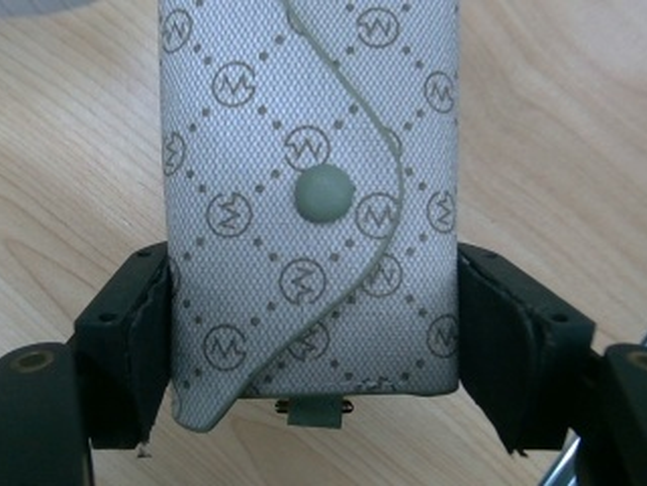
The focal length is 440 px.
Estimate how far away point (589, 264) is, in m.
0.186
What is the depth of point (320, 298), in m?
0.082
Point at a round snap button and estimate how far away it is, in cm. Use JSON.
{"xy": [312, 191], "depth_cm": 7.9}
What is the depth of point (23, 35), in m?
0.163
